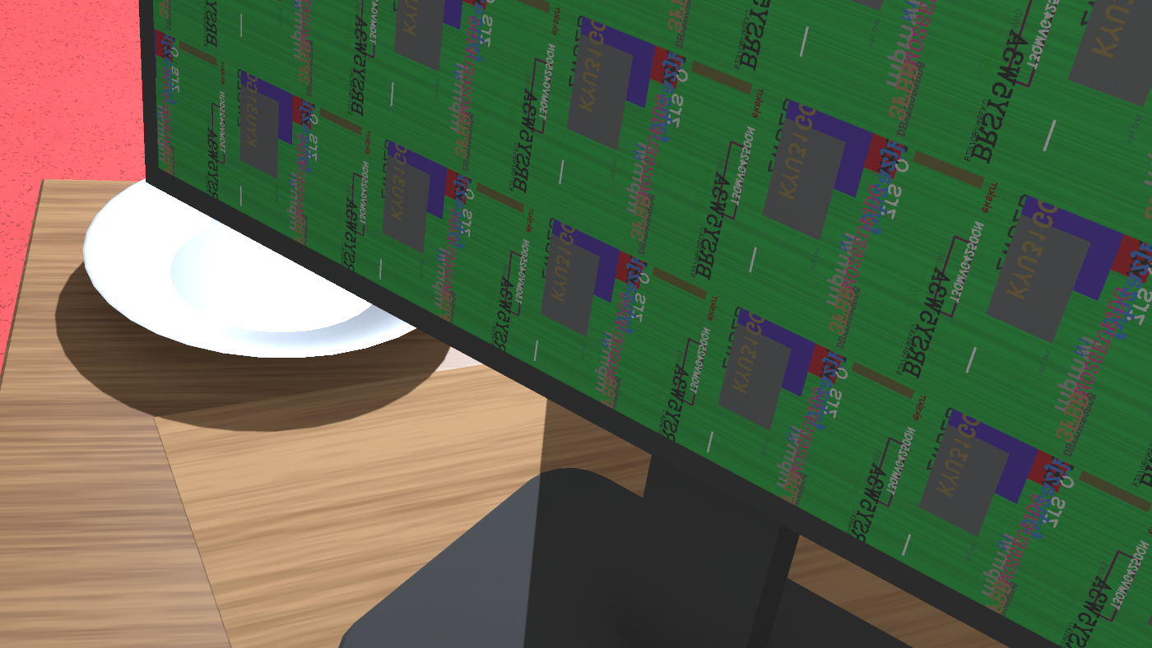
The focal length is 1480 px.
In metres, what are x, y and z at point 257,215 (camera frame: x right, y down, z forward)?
(-0.130, -0.045, 0.608)

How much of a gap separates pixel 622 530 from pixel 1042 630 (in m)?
0.224

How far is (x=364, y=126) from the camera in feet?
1.807

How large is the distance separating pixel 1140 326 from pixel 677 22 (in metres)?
0.162

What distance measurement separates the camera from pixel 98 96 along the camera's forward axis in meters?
2.205

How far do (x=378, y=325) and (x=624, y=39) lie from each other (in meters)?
0.319

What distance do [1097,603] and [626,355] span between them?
0.174 m

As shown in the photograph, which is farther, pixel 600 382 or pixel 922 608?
pixel 922 608

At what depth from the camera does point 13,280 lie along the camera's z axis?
179.9 cm

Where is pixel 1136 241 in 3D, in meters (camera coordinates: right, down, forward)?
(0.151, -0.022, 0.398)

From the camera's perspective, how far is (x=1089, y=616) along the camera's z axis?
0.456 m

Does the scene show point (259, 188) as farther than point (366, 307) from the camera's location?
No

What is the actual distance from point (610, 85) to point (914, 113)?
4.10 inches

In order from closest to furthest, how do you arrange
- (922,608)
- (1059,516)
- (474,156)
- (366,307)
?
1. (1059,516)
2. (474,156)
3. (922,608)
4. (366,307)

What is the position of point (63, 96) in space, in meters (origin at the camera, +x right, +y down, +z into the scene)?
(-0.756, -0.336, 2.191)

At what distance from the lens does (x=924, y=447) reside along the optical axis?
0.465 m

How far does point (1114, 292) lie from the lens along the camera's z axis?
40.8 cm

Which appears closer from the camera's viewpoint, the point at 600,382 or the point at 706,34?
the point at 706,34

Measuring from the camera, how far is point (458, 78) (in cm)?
51.4

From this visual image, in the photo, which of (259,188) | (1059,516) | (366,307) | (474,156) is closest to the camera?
(1059,516)

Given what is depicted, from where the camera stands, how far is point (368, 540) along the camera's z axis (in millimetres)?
642

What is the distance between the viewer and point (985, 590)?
475mm

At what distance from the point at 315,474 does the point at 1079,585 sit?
34.9 centimetres
